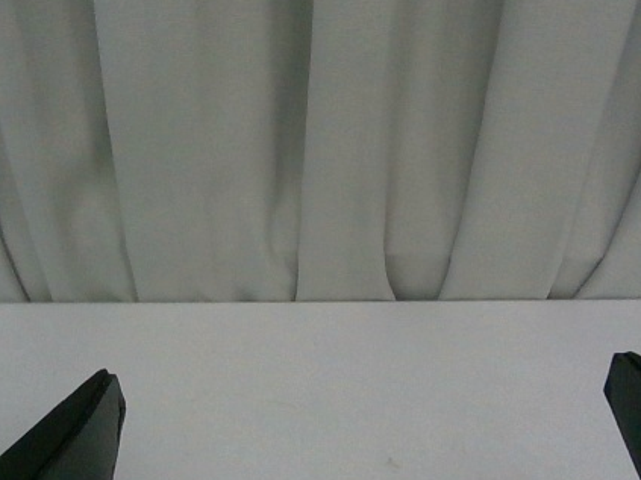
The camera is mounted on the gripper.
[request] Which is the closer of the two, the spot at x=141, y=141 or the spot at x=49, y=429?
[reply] That would be the spot at x=49, y=429.
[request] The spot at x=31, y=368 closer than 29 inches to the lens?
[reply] yes
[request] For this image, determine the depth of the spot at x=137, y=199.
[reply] The spot at x=137, y=199 sits about 17.7 inches away.
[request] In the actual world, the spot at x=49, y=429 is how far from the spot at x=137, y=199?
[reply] My estimate is 15.3 inches.
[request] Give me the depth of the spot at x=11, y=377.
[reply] The spot at x=11, y=377 sits about 17.5 inches away.
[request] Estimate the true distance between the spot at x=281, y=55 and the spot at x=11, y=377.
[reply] About 12.3 inches.
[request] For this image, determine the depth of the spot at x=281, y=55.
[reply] It's 15.9 inches away.
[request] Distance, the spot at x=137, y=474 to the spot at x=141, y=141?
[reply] About 8.8 inches.
